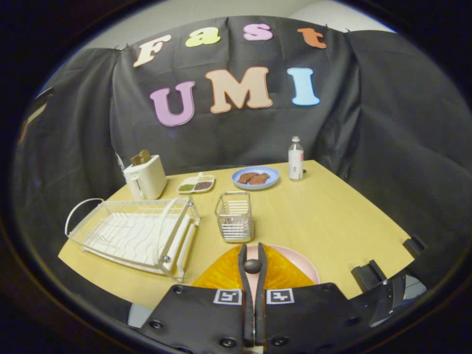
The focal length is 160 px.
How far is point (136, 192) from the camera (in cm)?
54.6
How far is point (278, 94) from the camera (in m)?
0.795
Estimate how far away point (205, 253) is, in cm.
35.9
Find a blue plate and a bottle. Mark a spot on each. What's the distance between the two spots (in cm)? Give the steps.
Blue plate: at (260, 168), depth ≈ 77.1 cm
Bottle: at (295, 154), depth ≈ 61.5 cm
Offset across the image ≈ 14.2 cm
Depth offset = 77.1 - 61.5 = 15.6 cm
Total distance = sqrt(offset across the image^2 + depth offset^2) = sqrt(14.2^2 + 15.6^2) = 21.1 cm
